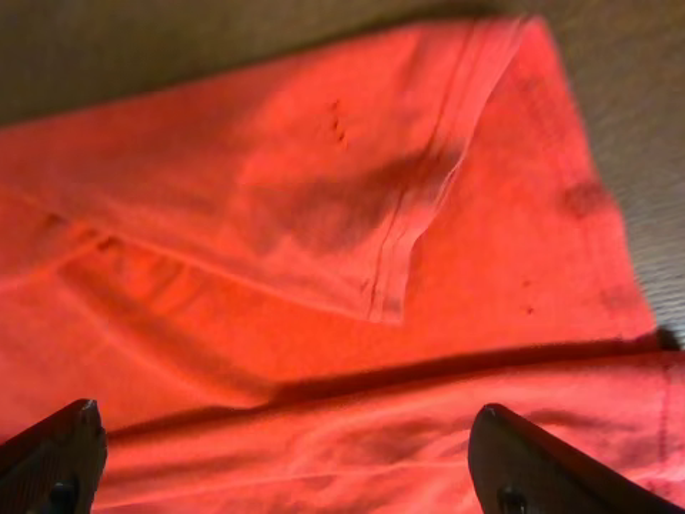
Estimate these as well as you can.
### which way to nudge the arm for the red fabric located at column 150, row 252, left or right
Left.

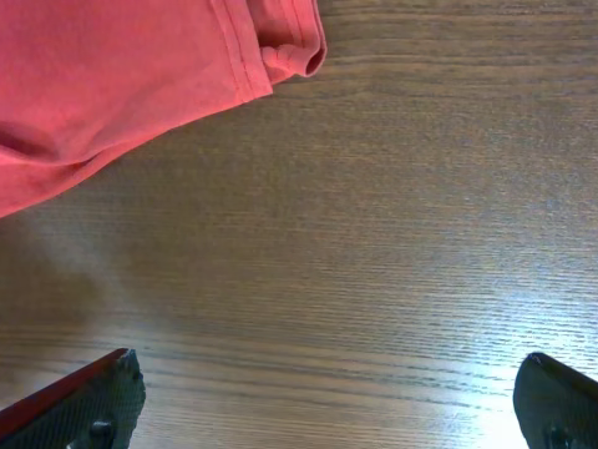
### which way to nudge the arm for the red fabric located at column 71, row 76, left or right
Left.

